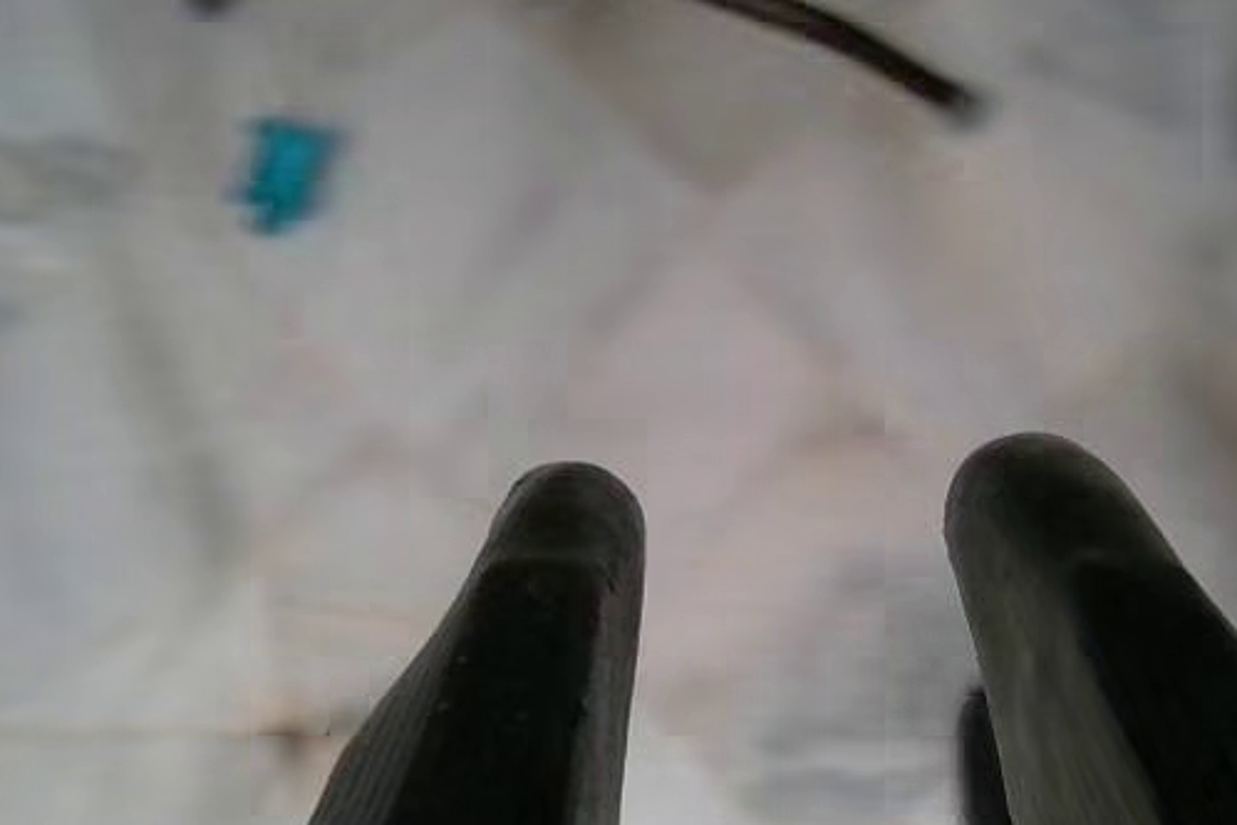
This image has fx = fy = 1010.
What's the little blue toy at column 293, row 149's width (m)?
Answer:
0.062 meters
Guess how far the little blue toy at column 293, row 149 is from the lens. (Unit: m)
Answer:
0.792 meters
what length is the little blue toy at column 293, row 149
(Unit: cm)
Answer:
9.2 centimeters
